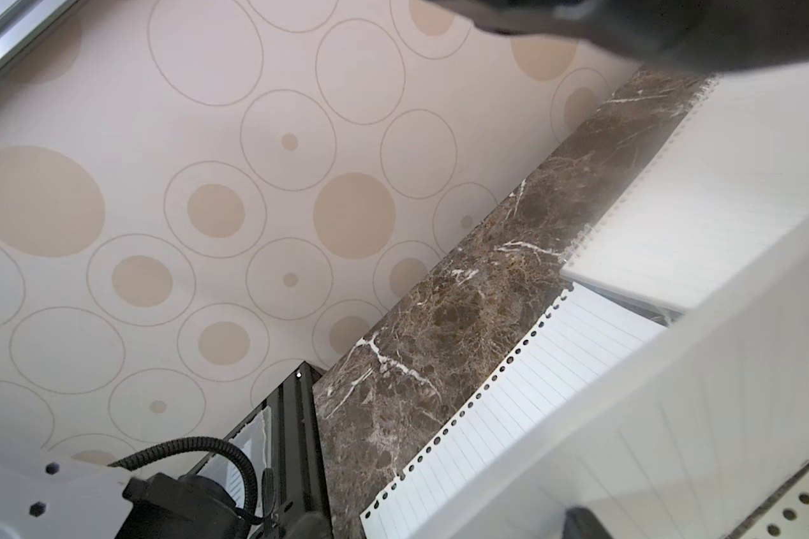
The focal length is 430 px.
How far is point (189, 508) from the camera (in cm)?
25.3
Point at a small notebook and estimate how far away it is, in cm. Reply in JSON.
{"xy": [586, 331], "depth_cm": 32.5}
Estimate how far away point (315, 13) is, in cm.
46.2
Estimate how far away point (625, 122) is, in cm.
48.9
